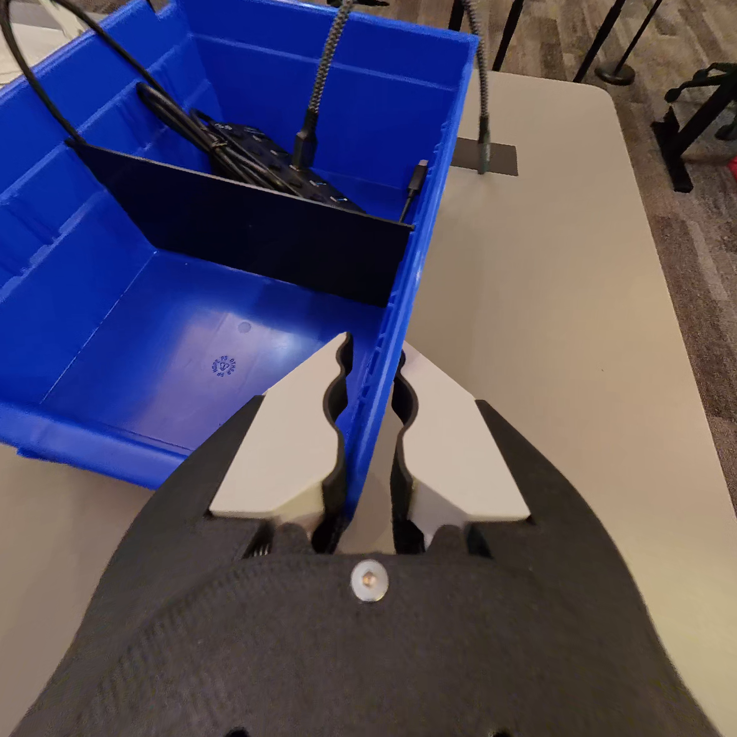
Prompt: What depth does the camera see the point at (496, 152) at? A rough figure will do.
Response: Approximately 31 cm

Prompt: Please report the distance between the lens and the point at (354, 234). A rough figure will do.
Response: Approximately 17 cm

Prompt: What's the distance between the point at (271, 164) and the point at (496, 152)? A rough figure will do.
Response: Approximately 23 cm

Prompt: how far away is the point at (710, 644) from the camera in this shot
A rough figure will do.
Response: Approximately 16 cm

Prompt: Which one is deeper in the image, the point at (212, 674) or the point at (271, 164)?
Response: The point at (271, 164)

Prompt: Tell me the distance from the camera to the point at (615, 304). A rough figure will do.
Response: Approximately 24 cm

